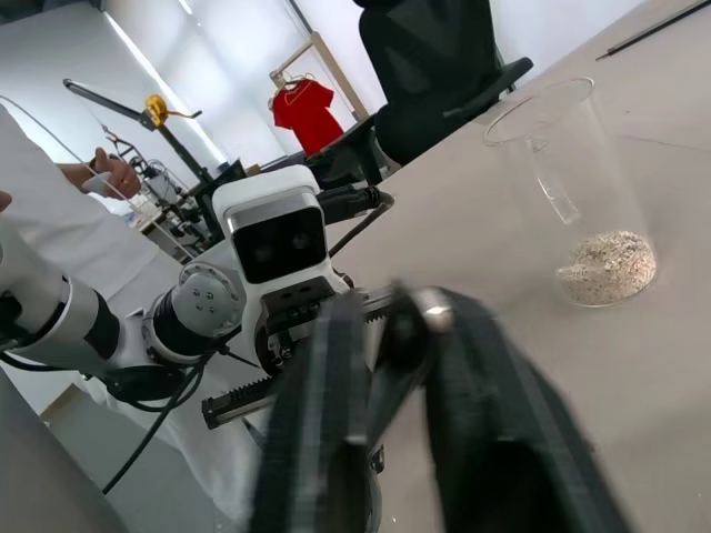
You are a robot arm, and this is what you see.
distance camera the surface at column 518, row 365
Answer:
The depth is 2.7 in.
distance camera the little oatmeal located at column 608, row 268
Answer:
The depth is 10.0 in.
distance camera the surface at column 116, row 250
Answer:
The depth is 35.0 in.
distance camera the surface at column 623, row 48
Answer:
The depth is 22.0 in.
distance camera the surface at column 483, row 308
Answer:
The depth is 3.2 in.
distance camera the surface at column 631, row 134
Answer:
The depth is 15.1 in.
